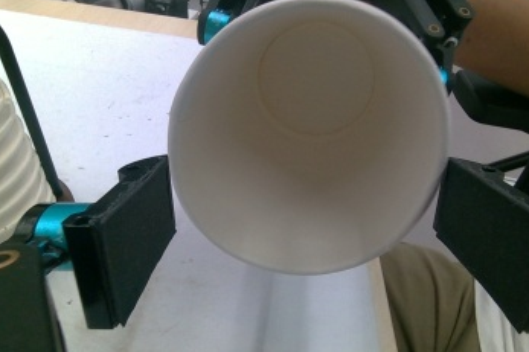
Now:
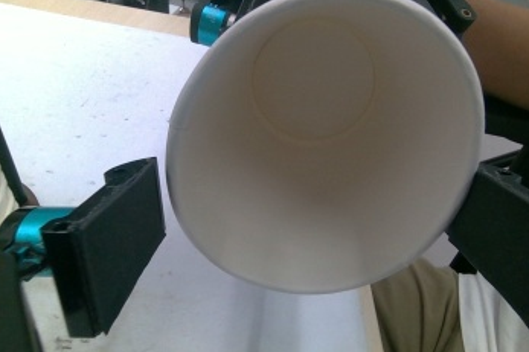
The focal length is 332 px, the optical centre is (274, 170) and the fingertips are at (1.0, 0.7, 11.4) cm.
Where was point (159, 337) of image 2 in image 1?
[181, 317]
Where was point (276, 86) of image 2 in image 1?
[286, 83]
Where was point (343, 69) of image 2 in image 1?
[347, 66]
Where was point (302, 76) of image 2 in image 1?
[309, 74]
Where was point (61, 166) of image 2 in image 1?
[92, 163]
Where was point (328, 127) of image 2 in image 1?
[334, 120]
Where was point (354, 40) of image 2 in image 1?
[356, 39]
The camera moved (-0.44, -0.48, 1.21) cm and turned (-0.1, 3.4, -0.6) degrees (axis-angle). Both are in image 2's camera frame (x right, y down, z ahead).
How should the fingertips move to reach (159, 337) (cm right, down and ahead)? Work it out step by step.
Match in image 1: (181, 317)
Lens distortion: small
With the camera's turn undone = (181, 317) rotated by (0.1, -3.4, 0.6) degrees = (158, 318)
Parallax in y = 318 - 337 = -19 px
Pixels from centre = 318 - 170 = 148 px
Depth = (focal length * move down - pixels from centre * move ahead) / parallax = (332 * (-0.48) - 148 * 1.21) / (-19) = (-159.36 - 179.08) / (-19) = -338.44 / (-19) = 17.8 cm
Right of the camera = (x - centre x) * depth / focal length = (159 - 274) * 17.8 / 332 = -6.2 cm
Down from the camera = (y - centre y) * depth / focal length = (337 - 170) * 17.8 / 332 = 9.0 cm
Offset = (right, down, depth) - fingertips = (-6.2, 9.0, 17.8) - (1.0, 0.7, 11.4) = (-7.2, 8.3, 6.4) cm
Between the fingers? no
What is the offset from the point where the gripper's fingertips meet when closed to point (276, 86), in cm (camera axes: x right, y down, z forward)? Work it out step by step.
Match in image 1: (286, 83)
Lens distortion: small
With the camera's turn undone = (286, 83) rotated by (0.1, -3.4, 0.6) degrees = (267, 82)
Parallax in x = 267 - 276 = -9 px, too small to triangulate
Depth by eye ~ 14.2 cm
Right of the camera = (x - centre x) * depth / focal length = (276 - 274) * 14.2 / 332 = 0.1 cm
Down from the camera = (y - centre y) * depth / focal length = (86 - 170) * 14.2 / 332 = -3.6 cm
Offset = (right, down, depth) - fingertips = (0.1, -3.6, 14.2) - (1.0, 0.7, 11.4) = (-0.9, -4.3, 2.8) cm
Between the fingers? no
